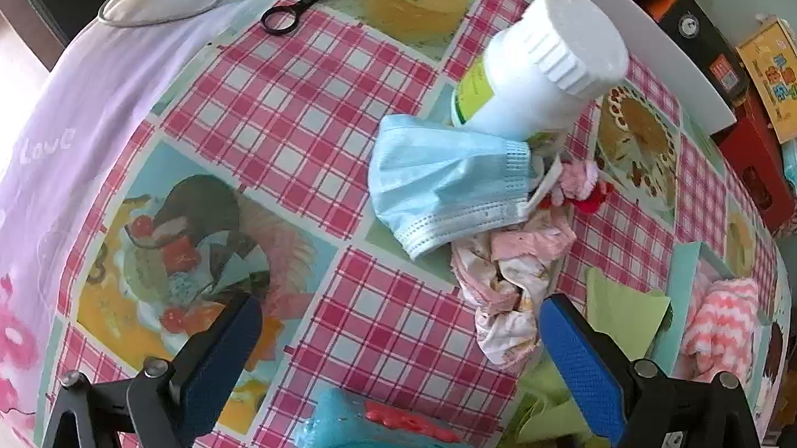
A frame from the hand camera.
When a scanner sweeps this picture from top to bottom, does it reach the mask later than the bottle at x=541, y=69?
yes
If I pad the canvas so the bottle at x=541, y=69 ends up centred, which side needs no padding, right or left?
left
